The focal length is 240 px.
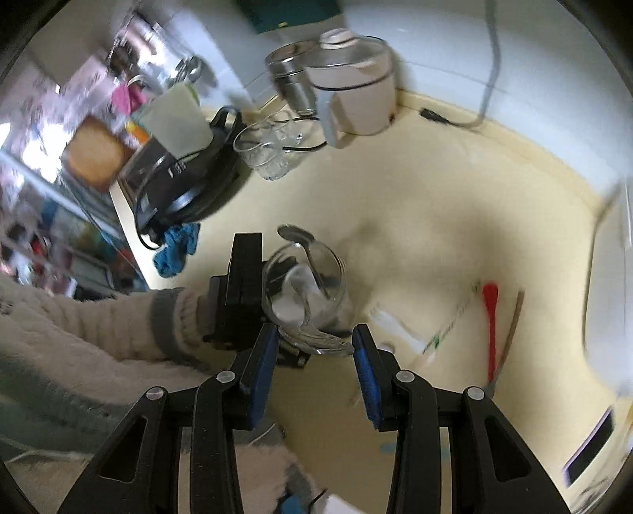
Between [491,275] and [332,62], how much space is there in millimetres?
423

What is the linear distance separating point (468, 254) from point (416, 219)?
100mm

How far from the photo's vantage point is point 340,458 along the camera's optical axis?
0.883ft

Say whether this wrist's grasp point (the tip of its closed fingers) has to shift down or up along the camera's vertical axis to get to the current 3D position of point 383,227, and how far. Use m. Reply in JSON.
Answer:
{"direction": "up", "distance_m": 0.103}

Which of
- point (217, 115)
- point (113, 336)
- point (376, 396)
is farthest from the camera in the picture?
point (217, 115)

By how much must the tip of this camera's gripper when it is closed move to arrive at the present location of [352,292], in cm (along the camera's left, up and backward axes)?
(-5.7, 0.3, -22.4)

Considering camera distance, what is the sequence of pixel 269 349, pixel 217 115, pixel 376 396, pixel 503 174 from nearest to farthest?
1. pixel 376 396
2. pixel 269 349
3. pixel 503 174
4. pixel 217 115

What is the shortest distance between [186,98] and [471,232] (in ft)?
1.957

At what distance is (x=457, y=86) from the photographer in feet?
1.030

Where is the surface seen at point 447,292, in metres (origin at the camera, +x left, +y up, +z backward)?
(-0.190, -0.033, -0.306)

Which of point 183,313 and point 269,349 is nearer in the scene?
point 269,349

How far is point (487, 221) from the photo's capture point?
12.43 inches

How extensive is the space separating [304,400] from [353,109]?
497mm

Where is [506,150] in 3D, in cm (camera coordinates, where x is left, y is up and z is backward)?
(-39.5, 24.2, -33.6)

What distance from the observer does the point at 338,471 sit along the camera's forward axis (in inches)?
10.28

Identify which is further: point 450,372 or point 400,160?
point 400,160

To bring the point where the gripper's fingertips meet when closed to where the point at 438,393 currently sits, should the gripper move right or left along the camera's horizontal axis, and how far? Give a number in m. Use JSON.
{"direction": "right", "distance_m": 0.044}

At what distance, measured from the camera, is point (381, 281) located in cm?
34.4

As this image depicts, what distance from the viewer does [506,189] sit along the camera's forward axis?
31.7cm

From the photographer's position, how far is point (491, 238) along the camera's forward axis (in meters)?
0.306

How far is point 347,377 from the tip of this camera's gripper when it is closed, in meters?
0.219

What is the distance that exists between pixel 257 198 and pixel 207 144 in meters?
0.189

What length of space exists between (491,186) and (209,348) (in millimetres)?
575

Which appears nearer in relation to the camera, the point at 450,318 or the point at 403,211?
the point at 450,318

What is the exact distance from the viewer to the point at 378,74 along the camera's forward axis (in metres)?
0.309

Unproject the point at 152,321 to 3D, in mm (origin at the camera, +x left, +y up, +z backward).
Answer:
(216, -70, -275)

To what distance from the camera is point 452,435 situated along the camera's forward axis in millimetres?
62
